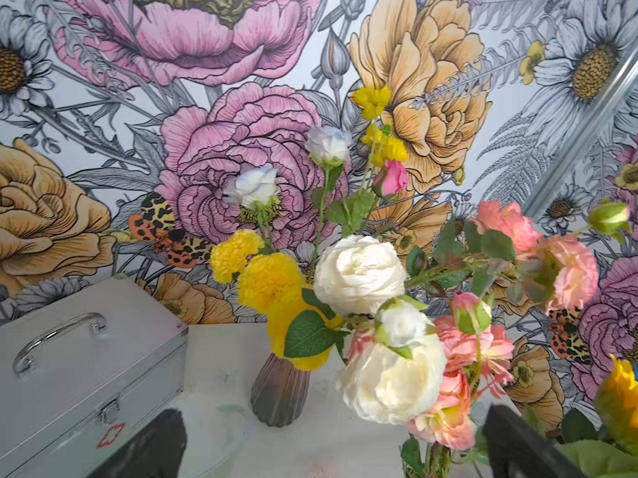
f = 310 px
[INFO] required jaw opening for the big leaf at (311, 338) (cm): 4
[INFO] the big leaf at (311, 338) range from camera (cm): 25
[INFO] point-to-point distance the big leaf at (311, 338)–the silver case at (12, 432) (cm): 34
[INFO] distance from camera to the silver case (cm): 32
